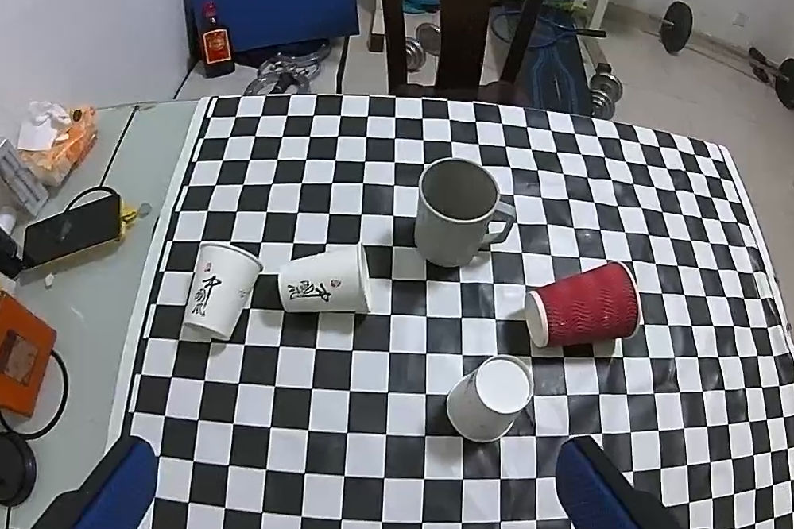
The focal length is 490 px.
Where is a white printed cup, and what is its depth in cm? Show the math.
Location: (327, 280)
Endpoints: (277, 284), (368, 279)
Apparent size = √((368 − 277)² + (284 − 279)²) = 91 px
Physical size ≈ 8.9 cm
Distance from the camera = focal length × physical size ÷ apparent size = 490 × 8.9 ÷ 91 = 47.9 cm
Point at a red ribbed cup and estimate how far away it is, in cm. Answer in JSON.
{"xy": [585, 304], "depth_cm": 44.2}
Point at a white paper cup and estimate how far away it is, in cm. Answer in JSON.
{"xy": [489, 398], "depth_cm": 38.7}
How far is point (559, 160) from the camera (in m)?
0.610
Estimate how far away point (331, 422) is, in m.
0.467
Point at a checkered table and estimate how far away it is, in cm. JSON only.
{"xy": [350, 513], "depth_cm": 42.8}
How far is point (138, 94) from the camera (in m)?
0.916
